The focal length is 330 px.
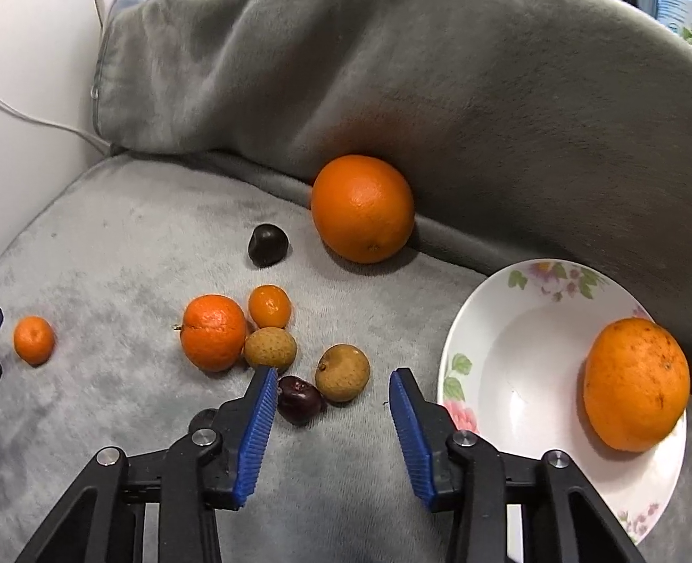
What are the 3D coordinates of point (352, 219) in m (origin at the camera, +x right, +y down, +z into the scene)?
(0.004, -0.034, 0.181)

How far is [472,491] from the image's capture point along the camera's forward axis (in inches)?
2.24

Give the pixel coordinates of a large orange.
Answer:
(636, 385)

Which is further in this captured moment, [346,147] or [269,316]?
[346,147]

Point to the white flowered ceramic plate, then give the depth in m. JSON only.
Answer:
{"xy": [514, 329], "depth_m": 0.166}

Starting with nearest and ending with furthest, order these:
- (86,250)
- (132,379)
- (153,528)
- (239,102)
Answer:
1. (153,528)
2. (132,379)
3. (239,102)
4. (86,250)

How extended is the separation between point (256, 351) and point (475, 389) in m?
0.110

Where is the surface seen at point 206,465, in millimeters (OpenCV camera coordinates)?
(-34, 44, 65)

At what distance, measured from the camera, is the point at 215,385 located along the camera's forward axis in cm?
16.3

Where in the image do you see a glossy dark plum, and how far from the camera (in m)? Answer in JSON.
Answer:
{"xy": [299, 398], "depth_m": 0.144}

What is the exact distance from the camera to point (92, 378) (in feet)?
0.522

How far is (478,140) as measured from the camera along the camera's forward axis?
0.150 m

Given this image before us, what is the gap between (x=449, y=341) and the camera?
0.146m

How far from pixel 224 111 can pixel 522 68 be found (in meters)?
0.204

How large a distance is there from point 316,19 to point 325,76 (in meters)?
0.040

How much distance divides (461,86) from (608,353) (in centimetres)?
15.0

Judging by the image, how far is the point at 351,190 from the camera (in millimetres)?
183

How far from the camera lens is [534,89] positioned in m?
0.113

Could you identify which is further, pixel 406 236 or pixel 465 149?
pixel 406 236

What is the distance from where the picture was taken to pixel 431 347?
0.177m
